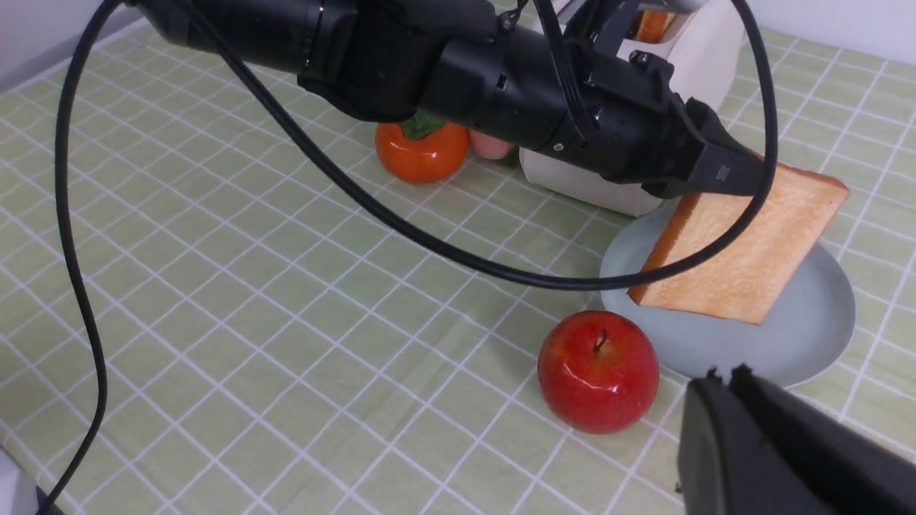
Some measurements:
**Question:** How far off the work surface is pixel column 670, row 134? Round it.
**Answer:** 8 inches.

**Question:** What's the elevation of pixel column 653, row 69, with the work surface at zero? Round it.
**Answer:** 9 inches.

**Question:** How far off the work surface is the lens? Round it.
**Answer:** 17 inches.

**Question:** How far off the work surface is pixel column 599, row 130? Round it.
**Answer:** 8 inches.

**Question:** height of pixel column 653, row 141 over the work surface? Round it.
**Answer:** 8 inches.

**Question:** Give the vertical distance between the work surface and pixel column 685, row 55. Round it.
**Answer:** 6 inches.

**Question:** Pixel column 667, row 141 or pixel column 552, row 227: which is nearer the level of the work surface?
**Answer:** Pixel column 552, row 227.

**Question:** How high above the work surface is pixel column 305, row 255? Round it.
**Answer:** 0 inches.

